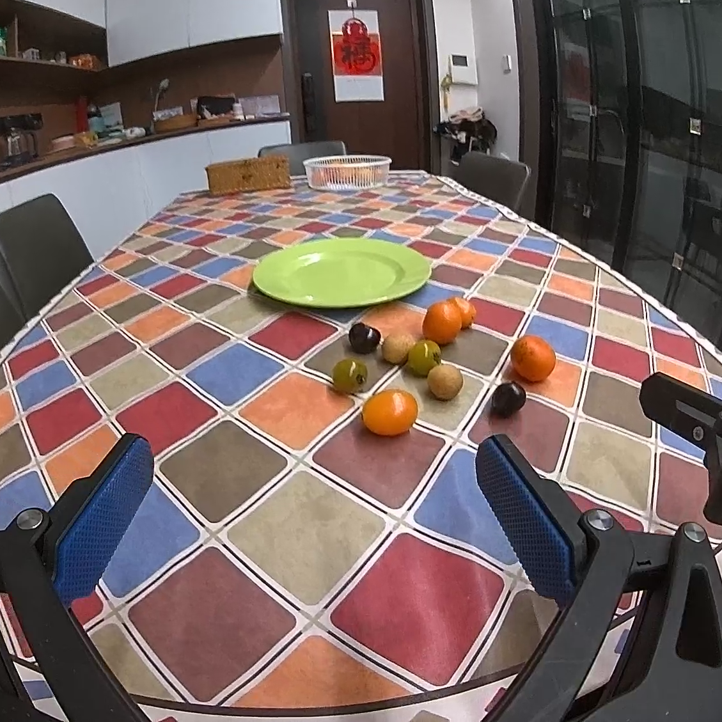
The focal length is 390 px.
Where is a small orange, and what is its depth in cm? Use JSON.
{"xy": [391, 411], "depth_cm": 24.7}
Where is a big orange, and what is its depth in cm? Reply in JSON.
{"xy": [441, 325], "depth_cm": 33.1}
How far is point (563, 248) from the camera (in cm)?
56.3
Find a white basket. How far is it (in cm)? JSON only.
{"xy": [324, 172], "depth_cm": 104.6}
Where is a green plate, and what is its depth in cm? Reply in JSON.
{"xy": [345, 273], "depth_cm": 50.0}
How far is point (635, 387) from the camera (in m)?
0.262
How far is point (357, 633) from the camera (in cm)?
14.2
